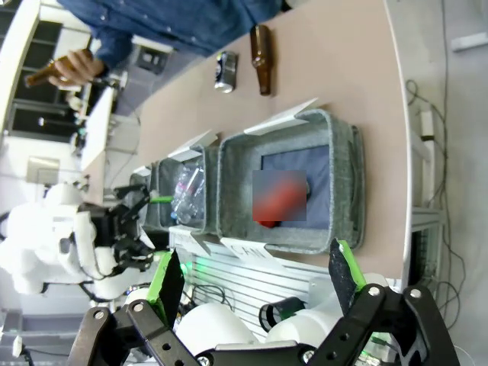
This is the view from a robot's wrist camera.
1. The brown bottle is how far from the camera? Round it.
24 inches
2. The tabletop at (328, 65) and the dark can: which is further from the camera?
The dark can
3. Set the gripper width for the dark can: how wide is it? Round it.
2 inches
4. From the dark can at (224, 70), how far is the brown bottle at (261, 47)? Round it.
6 inches
